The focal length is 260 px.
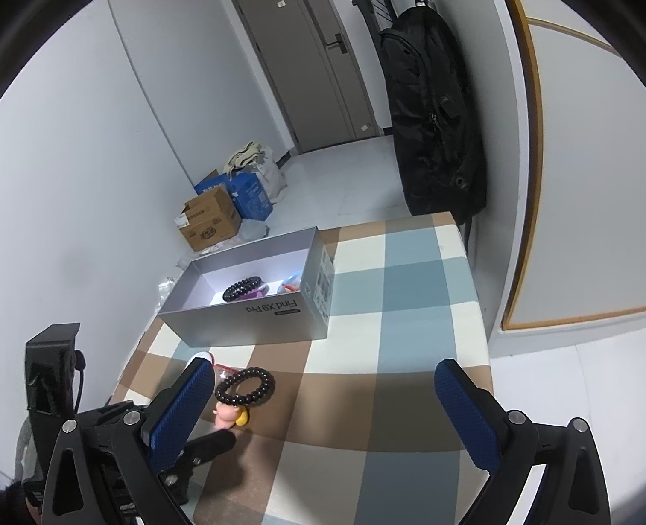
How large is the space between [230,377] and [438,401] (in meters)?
0.181

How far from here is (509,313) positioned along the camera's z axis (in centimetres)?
42.1

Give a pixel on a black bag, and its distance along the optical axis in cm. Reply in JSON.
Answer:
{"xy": [434, 116], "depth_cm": 34.9}

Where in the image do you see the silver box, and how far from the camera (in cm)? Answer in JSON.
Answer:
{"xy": [250, 321], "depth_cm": 23.0}

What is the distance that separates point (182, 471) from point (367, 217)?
119.7 centimetres

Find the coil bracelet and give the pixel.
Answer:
(245, 386)

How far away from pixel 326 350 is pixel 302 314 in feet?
0.134

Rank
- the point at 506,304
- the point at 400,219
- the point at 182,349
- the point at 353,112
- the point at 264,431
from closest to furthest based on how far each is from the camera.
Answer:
the point at 264,431 < the point at 182,349 < the point at 400,219 < the point at 506,304 < the point at 353,112

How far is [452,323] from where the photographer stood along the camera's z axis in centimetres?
19.8

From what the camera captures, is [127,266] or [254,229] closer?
[127,266]

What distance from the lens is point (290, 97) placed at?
7.163 ft

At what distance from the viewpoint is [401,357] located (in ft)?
0.634

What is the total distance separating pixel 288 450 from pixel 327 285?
0.163 m

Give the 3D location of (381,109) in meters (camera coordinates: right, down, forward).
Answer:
(0.531, -1.417, 2.092)

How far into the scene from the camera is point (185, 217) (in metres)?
1.130

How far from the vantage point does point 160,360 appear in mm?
283

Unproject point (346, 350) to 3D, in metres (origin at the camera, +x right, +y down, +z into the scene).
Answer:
(0.020, 0.076, 0.217)

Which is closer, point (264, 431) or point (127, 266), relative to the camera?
point (264, 431)

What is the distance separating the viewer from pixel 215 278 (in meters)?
0.336

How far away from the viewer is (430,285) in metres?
0.239
